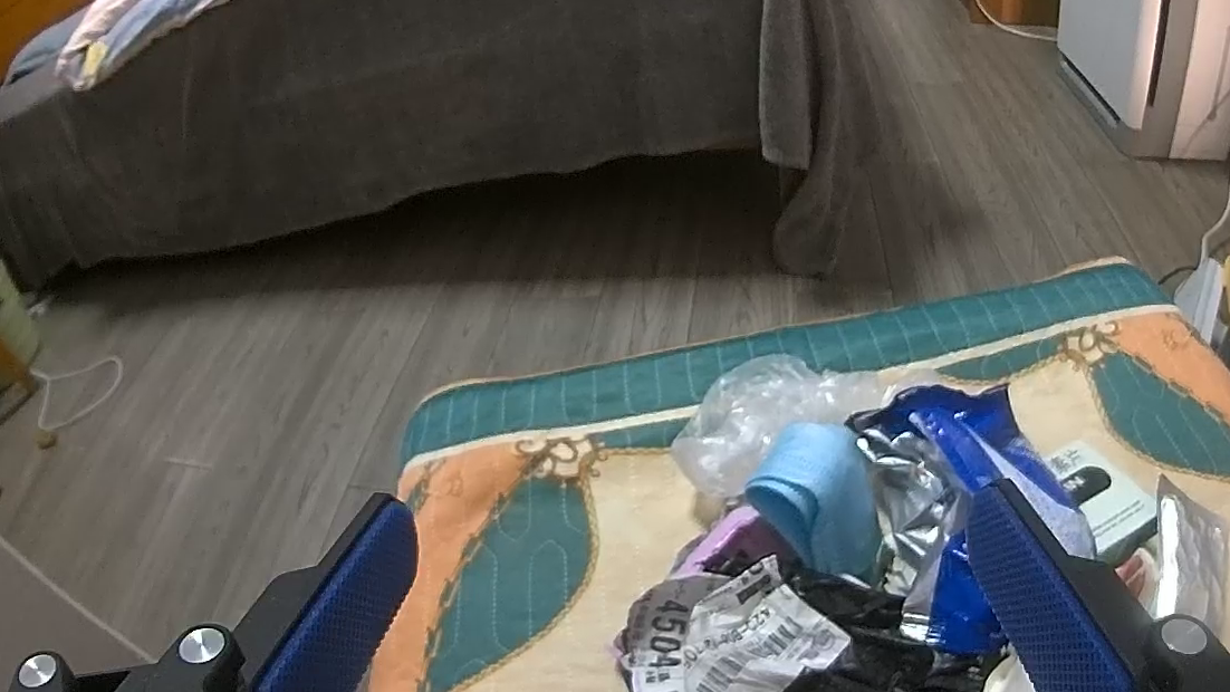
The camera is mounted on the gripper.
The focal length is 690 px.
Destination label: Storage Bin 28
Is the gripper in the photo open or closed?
The gripper is open, with its two jaws held well apart.
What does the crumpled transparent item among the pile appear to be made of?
It appears to be made of thin, clear plastic.
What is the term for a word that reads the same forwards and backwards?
Such a word is called a palindrome.
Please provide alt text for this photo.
An open gripper with blue pads is positioned over a patterned mat holding assorted wrappers and packaging, with a grey-draped bed behind it.
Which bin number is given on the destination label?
The destination label gives bin number 28.
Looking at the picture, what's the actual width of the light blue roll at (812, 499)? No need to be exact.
5 cm.
